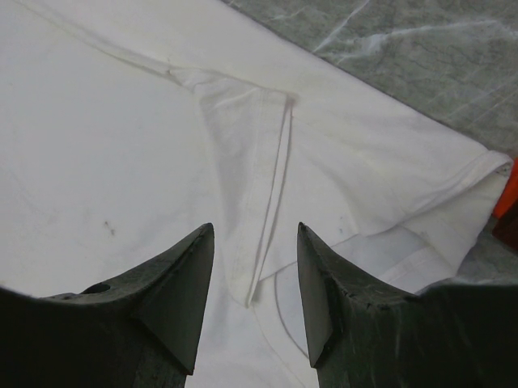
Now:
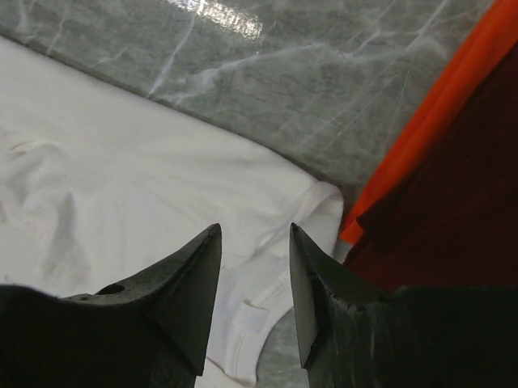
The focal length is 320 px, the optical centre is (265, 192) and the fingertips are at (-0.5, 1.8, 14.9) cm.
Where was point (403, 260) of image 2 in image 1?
out of view
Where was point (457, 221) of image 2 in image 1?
out of view
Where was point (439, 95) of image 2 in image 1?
out of view
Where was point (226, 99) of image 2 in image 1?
[389, 62]
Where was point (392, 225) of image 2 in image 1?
out of view
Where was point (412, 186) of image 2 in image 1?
out of view
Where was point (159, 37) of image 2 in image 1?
[338, 2]
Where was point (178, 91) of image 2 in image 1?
[343, 51]
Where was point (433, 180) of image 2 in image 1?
out of view
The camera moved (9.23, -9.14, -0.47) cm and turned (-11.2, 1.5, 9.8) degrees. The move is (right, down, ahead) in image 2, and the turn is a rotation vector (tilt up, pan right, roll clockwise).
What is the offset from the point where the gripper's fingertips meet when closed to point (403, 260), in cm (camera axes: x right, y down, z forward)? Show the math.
Same point in image 1: out of view, so can't triangulate
Depth by eye ≈ 18.6 cm
Right of the camera = (x - centre x) × depth / focal length = (403 - 265) × 18.6 / 320 = 8.0 cm
Down from the camera = (y - centre y) × depth / focal length = (260 - 192) × 18.6 / 320 = 4.0 cm
From the fingertips = (right, down, depth) - fingertips = (8.0, 4.0, 18.6) - (-0.5, 1.8, 14.9) = (8.5, 2.2, 3.7) cm
Between the fingers? no
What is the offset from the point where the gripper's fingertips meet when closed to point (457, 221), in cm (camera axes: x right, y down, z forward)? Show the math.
Same point in image 1: out of view, so can't triangulate
Depth by eye ≈ 17.3 cm
Right of the camera = (x - centre x) × depth / focal length = (457 - 265) × 17.3 / 320 = 10.4 cm
Down from the camera = (y - centre y) × depth / focal length = (221 - 192) × 17.3 / 320 = 1.6 cm
From the fingertips = (right, down, depth) - fingertips = (10.4, 1.6, 17.3) - (-0.5, 1.8, 14.9) = (10.9, -0.2, 2.4) cm
Between the fingers? no
